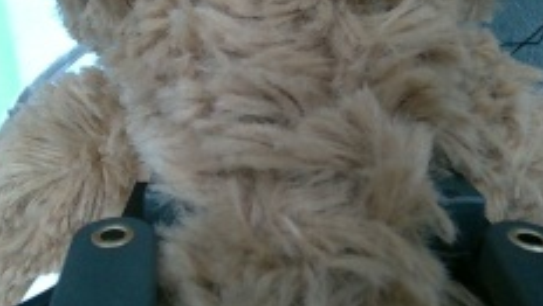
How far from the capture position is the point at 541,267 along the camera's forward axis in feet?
0.235

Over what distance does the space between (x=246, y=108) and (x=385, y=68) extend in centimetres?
2.4

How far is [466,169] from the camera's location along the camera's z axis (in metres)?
0.091

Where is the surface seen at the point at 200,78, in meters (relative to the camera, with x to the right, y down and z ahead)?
(-0.012, -0.012, 0.083)

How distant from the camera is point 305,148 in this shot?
0.258ft

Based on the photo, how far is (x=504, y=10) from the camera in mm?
1385

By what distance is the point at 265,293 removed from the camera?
2.87 inches

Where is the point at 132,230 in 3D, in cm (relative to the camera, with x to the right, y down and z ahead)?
(-2.1, 1.2, 7.7)

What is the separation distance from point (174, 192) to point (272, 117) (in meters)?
0.020

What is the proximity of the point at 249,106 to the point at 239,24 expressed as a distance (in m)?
0.014

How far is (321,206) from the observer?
7.7 centimetres

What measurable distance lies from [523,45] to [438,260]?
1470 millimetres

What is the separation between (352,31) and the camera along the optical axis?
8.3 cm

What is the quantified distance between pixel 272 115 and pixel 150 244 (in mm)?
27

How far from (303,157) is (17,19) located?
0.488 metres

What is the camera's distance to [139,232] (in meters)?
0.077

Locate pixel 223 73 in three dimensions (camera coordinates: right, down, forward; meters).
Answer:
(-0.008, -0.013, 0.082)

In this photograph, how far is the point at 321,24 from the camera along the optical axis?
8.3 cm
